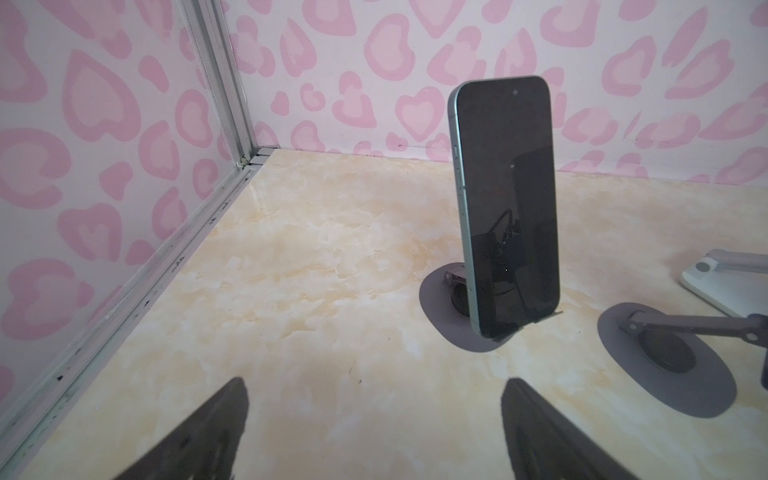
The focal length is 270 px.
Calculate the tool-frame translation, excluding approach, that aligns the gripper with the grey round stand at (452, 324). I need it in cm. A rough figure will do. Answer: To line the gripper up with the grey round stand at (452, 324) in its own frame, it should move 6 centimetres right and 7 centimetres down.
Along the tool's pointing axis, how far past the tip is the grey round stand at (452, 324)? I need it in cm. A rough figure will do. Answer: Projected onto the approach axis, the distance from the fingertips to the grey round stand at (452, 324) comes to 11 centimetres.
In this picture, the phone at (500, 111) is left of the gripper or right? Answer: The lateral correction needed for the phone at (500, 111) is to the right.
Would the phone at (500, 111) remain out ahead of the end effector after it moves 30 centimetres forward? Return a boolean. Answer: false
